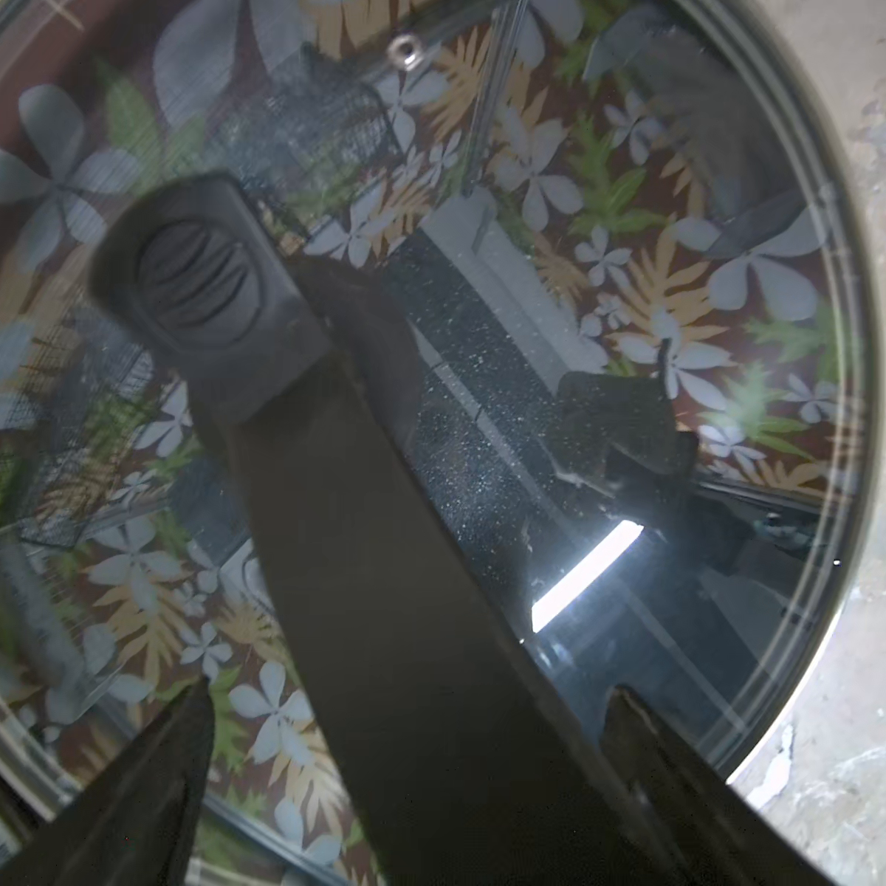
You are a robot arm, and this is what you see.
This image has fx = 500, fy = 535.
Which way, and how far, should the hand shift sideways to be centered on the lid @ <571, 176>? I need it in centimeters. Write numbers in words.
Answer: seven centimetres right
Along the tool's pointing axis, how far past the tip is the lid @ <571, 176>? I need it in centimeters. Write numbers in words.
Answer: eighteen centimetres
